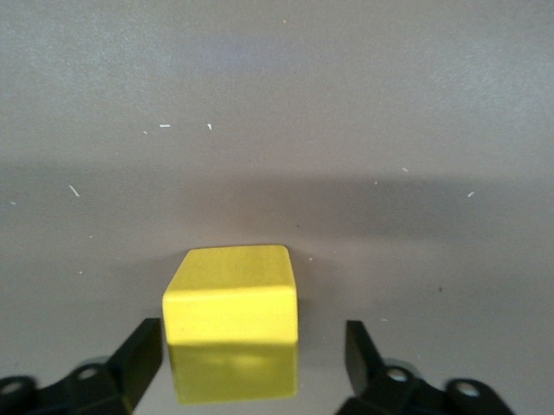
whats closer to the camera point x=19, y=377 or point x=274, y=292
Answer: Point x=274, y=292 is closer.
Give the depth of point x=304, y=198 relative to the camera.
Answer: Point x=304, y=198 sits about 6.5 inches away.
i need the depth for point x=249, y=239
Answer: Looks like 6.6 inches.
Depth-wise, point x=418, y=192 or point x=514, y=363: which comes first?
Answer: Point x=418, y=192 is closer to the camera.
